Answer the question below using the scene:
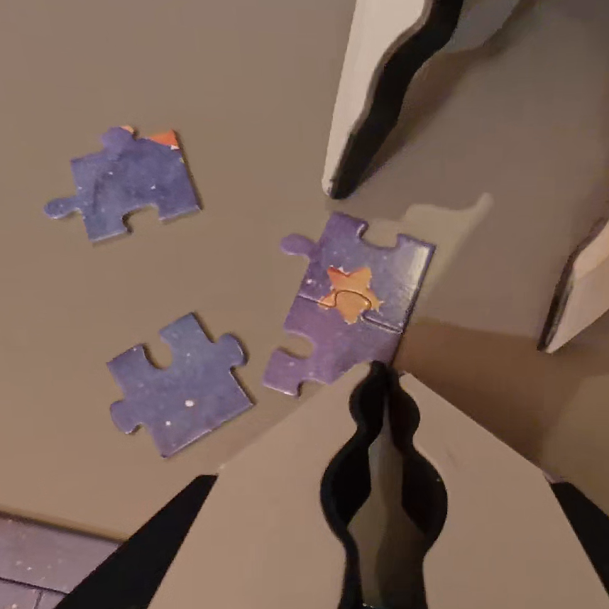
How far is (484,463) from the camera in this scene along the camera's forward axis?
93mm

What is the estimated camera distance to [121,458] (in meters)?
0.156

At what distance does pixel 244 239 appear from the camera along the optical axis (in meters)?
0.176

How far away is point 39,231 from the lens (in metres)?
0.185

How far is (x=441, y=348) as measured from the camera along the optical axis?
154 millimetres

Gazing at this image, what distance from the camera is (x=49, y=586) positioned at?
0.144 metres

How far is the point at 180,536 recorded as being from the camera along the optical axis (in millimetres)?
83

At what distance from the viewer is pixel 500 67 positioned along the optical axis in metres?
0.186

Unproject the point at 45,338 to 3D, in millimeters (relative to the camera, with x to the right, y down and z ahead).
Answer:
(-69, 12, 172)

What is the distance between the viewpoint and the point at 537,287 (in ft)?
0.515
